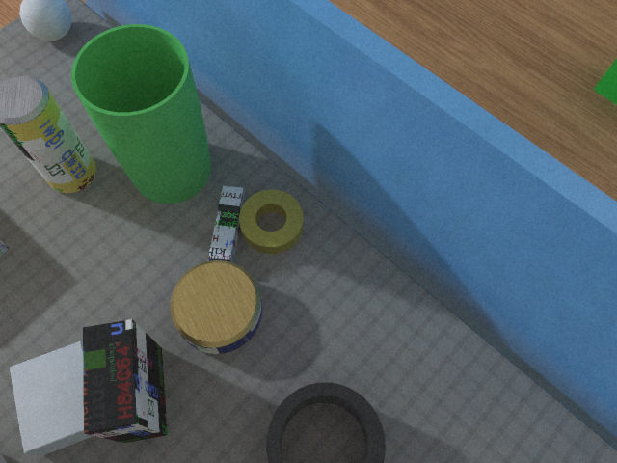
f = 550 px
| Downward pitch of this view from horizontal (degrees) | 66° |
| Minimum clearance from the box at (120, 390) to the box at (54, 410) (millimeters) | 10 mm |
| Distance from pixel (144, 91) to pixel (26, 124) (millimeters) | 119 mm |
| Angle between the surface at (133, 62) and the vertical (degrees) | 1° |
